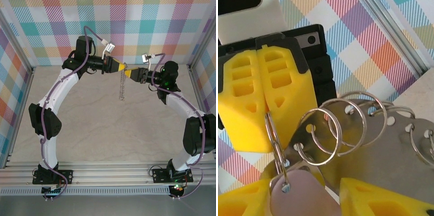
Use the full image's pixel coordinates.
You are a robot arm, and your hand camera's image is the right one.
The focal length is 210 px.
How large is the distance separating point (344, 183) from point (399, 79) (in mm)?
819

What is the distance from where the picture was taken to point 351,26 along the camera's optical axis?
0.751 m

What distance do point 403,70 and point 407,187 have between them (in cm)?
79.7

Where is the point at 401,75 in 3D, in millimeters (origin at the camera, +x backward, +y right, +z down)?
(-840, 286, -126)

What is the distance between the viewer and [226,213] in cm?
6.9

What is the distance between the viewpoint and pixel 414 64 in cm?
82.2

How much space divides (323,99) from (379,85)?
2.292ft

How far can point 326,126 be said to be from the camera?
0.093 m

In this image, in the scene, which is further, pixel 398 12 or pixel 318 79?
pixel 398 12

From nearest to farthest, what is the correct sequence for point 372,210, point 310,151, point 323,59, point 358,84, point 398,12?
point 372,210
point 310,151
point 323,59
point 398,12
point 358,84

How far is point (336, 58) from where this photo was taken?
30.20 inches

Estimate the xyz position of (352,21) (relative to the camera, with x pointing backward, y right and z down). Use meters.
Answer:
(-0.747, 0.091, -0.303)

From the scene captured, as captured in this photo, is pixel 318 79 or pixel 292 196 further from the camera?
pixel 318 79

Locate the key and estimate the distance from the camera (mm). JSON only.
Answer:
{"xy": [304, 206], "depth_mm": 84}

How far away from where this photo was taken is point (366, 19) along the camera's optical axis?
2.483ft

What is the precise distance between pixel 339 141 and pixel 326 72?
0.287 feet

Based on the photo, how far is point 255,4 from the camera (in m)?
0.126

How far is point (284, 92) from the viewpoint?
94mm
